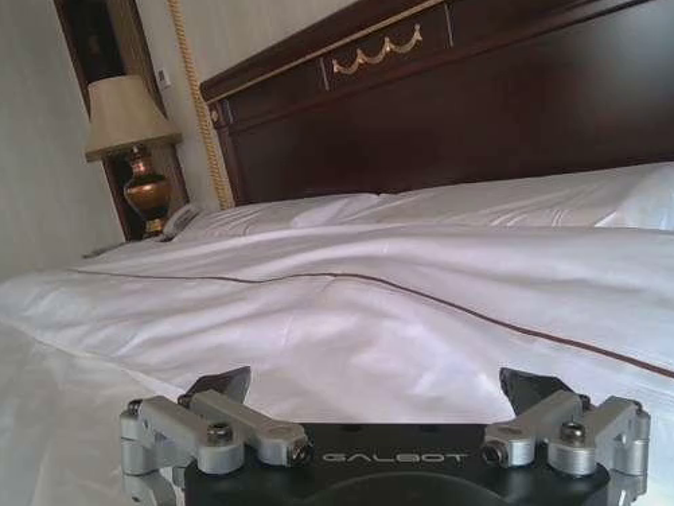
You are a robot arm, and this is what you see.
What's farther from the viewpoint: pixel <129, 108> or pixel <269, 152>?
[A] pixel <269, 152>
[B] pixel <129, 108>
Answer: B
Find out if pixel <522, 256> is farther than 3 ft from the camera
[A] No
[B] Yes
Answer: A
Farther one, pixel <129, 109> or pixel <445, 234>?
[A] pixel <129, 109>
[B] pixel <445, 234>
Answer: A
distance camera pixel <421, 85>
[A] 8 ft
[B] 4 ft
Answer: B
